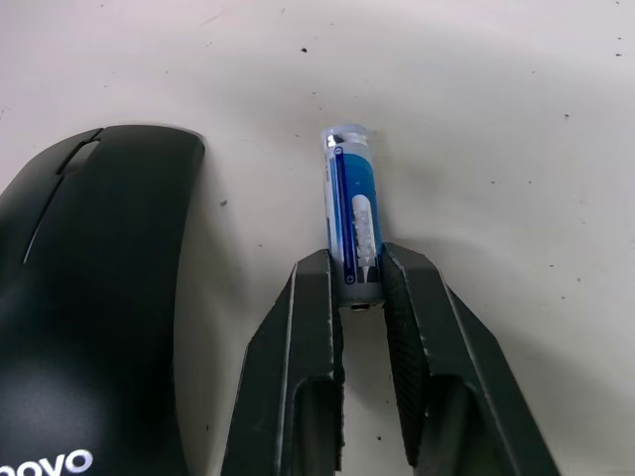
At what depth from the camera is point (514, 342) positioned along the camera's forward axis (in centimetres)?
9.3

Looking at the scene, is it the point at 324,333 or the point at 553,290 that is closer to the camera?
the point at 324,333

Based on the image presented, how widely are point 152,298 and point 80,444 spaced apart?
0.031m

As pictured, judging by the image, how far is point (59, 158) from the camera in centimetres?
11.0

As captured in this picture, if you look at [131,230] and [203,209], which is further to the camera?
[203,209]

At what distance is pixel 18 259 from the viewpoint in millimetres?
90

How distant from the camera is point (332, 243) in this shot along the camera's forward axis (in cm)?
9.6

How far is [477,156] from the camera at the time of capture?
113mm

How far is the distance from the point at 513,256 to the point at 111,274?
10.0 centimetres

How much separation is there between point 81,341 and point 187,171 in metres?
0.050

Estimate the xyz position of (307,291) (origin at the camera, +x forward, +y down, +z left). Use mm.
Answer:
(74, 11, 2)

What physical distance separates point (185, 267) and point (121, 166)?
33 millimetres

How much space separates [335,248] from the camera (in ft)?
0.311

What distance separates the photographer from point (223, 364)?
0.095 metres

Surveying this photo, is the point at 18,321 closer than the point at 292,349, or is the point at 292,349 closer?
the point at 292,349

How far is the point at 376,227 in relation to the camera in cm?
9.8

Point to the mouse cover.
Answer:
(89, 297)

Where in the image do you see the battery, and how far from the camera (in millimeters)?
[353,222], 96 millimeters

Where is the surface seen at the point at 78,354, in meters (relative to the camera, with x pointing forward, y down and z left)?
(0.080, 0.025, 0.049)
